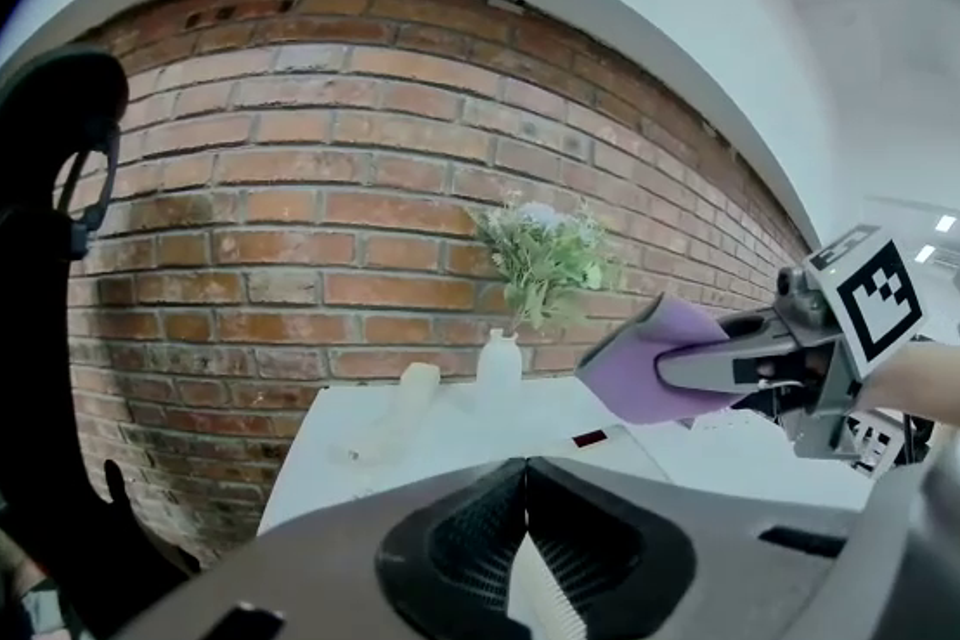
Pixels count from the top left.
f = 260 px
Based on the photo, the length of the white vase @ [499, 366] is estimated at 9.9 cm.
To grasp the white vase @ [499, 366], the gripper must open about 6.0 cm.
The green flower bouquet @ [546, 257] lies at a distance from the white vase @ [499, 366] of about 15.4 cm.
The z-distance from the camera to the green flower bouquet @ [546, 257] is 32.8 cm.
